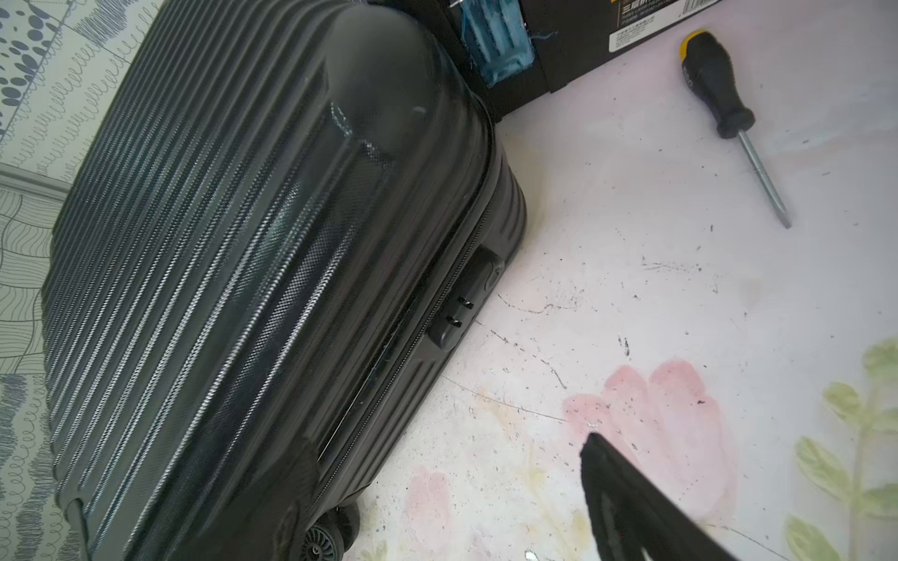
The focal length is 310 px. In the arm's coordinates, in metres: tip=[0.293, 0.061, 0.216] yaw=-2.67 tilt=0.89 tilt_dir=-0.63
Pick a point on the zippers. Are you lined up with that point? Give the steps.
Zippers: pixel (388, 379)
Going straight down, the gripper lands at: (564, 408)
Error right in the image ≈ -0.094 m
Error up in the image ≈ 0.021 m
Image right, in the arm's axes = (cos(yaw), sin(yaw)) = (cos(-2.67), sin(-2.67)) = (-0.891, -0.454)
Image up, in the arm's axes = (-sin(yaw), cos(yaw)) = (0.454, -0.891)
Move = error right × image right + error up × image up = -0.094 × (-0.891, -0.454) + 0.021 × (0.454, -0.891) = (0.093, 0.024) m
New position = tip + move = (0.293, 0.061) + (0.093, 0.024) = (0.386, 0.085) m
Distance to move = √(0.093² + 0.024²) = 0.096 m
Lined up (within 0.02 m)? 0.096 ≥ 0.02, so no
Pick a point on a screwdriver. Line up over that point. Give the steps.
Screwdriver: pixel (719, 88)
Going straight down, the gripper lands at: (564, 408)
Error right in the image ≈ 0.139 m
Error up in the image ≈ 0.215 m
Image right, in the arm's axes = (cos(yaw), sin(yaw)) = (cos(-2.67), sin(-2.67)) = (-0.891, -0.454)
Image up, in the arm's axes = (-sin(yaw), cos(yaw)) = (0.454, -0.891)
Move = error right × image right + error up × image up = 0.139 × (-0.891, -0.454) + 0.215 × (0.454, -0.891) = (-0.026, -0.255) m
New position = tip + move = (0.293, 0.061) + (-0.026, -0.255) = (0.267, -0.194) m
Distance to move = √((-0.026)² + (-0.255)²) = 0.256 m
Lined up before moving (within 0.02 m)? 0.256 ≥ 0.02, so no
